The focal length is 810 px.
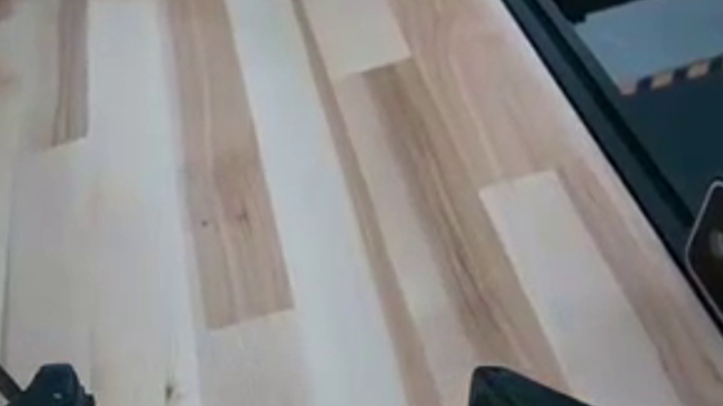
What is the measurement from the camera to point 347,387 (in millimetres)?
304

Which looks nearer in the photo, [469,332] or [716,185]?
[716,185]

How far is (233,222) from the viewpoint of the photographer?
0.37 metres

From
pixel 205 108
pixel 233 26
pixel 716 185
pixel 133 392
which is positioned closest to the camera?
pixel 716 185

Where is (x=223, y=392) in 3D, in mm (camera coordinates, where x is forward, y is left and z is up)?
(308, 54, -74)

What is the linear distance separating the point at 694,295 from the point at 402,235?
0.360 feet

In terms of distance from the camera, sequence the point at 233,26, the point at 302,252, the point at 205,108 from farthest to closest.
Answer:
the point at 233,26 > the point at 205,108 > the point at 302,252

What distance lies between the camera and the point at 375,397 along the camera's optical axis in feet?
0.98

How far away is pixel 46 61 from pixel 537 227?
1.043ft

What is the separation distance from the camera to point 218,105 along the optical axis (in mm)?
432

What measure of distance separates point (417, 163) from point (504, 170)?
0.125ft

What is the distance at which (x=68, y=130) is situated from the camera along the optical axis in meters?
0.44

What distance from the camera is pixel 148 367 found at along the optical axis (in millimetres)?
321

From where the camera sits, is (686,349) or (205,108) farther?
(205,108)

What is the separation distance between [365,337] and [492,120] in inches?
5.12

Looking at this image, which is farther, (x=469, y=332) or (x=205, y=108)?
(x=205, y=108)

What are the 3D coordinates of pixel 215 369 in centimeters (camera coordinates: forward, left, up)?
(31.6, 5.9, -6.7)

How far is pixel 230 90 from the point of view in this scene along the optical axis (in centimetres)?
43.8

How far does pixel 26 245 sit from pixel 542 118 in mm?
252

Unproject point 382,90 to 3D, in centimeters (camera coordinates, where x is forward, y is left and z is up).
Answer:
(42.0, -0.8, 5.5)

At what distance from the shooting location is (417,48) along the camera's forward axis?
0.44 m

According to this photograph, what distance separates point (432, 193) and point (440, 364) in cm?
8.9

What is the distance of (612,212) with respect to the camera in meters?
0.35
